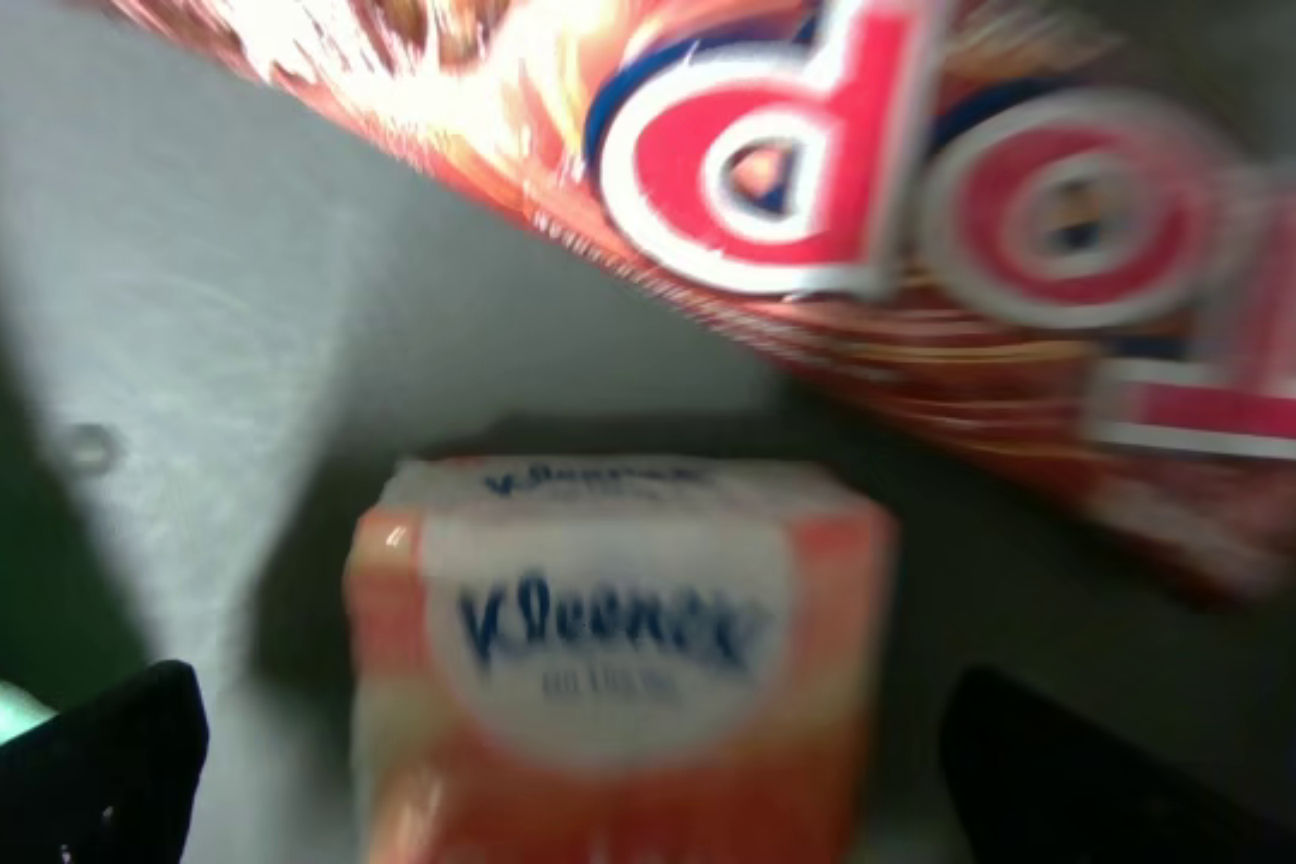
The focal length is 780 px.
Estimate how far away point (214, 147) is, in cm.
9.0
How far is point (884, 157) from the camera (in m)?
0.079
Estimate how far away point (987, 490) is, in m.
0.101
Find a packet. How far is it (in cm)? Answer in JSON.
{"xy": [618, 608], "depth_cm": 7.4}
